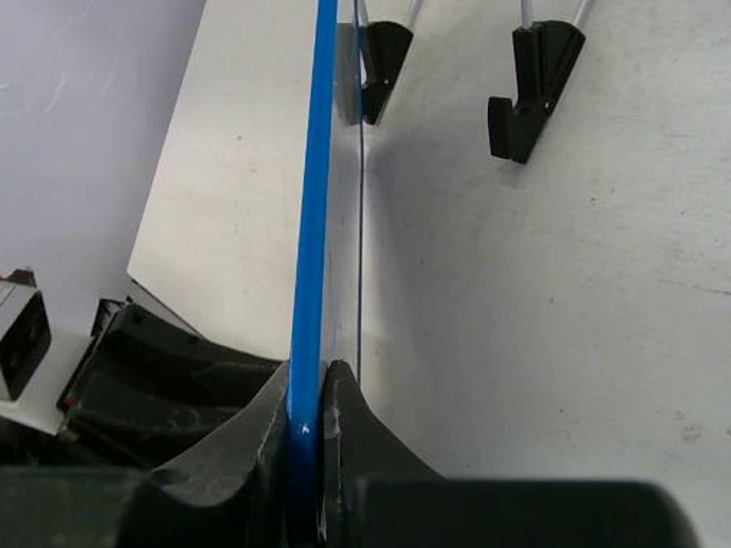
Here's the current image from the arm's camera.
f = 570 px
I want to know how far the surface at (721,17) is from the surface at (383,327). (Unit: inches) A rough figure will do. Roughly 9 in.
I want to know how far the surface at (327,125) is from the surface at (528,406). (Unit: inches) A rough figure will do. Roughly 7 in.
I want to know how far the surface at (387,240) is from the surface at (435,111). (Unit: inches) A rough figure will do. Roughly 4 in.
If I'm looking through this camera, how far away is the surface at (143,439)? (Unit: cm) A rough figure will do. Roughly 26 cm.
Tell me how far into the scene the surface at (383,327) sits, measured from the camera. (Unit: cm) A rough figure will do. Roughly 37 cm.
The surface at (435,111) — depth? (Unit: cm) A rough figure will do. Roughly 38 cm.
